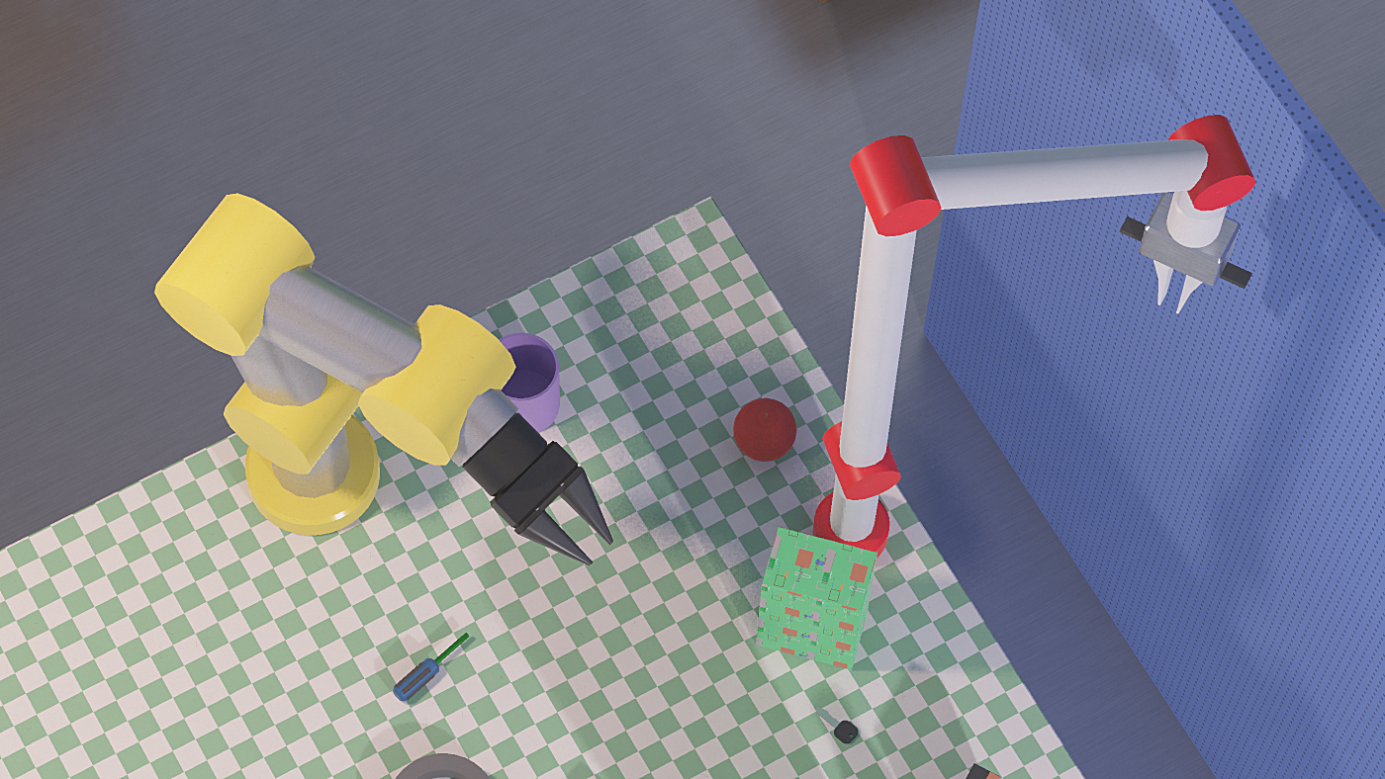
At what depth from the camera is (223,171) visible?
488.0cm

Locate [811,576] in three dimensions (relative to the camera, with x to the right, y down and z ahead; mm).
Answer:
(116, 183, 3734)

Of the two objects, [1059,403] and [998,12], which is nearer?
[998,12]

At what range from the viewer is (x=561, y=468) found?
3.629 meters

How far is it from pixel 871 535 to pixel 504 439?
48.0cm

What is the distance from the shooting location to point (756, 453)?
12.887ft

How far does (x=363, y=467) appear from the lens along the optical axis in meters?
3.917

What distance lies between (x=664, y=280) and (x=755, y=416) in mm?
215

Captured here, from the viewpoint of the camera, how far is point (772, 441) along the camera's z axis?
12.857ft

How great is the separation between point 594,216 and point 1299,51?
95.0cm

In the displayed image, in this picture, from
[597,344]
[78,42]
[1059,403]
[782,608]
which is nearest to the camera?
[782,608]

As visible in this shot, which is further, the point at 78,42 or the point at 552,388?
the point at 78,42

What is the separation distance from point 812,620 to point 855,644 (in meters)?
0.056

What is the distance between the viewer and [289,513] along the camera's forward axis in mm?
3894

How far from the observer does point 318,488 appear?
3884 millimetres

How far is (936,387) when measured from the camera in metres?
4.773

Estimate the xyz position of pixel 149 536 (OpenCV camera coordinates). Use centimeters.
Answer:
(-55.6, 15.1, 391.8)
